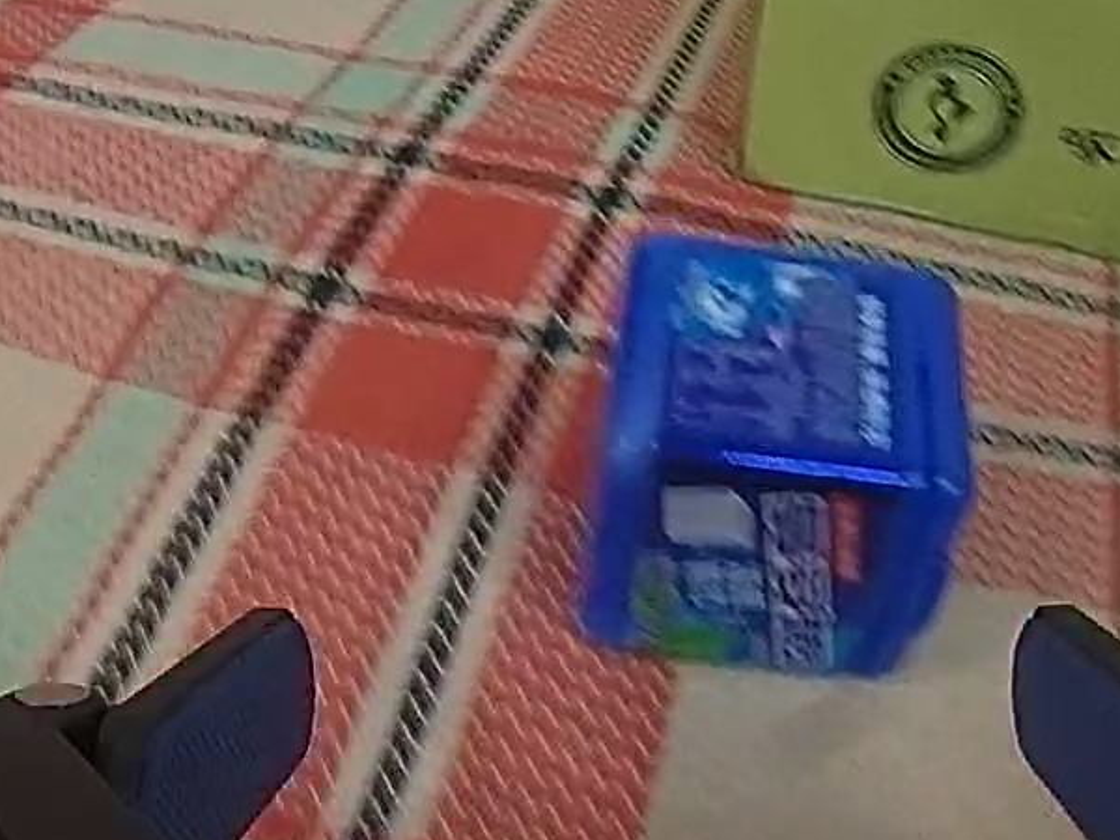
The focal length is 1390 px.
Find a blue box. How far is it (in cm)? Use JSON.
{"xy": [788, 411], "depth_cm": 21.0}
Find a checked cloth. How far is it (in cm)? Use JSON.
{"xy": [83, 251], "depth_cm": 29.7}
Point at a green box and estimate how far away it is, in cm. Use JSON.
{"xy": [1007, 66], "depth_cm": 30.7}
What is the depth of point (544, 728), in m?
0.22
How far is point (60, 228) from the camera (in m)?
0.30
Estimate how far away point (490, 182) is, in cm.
33.2
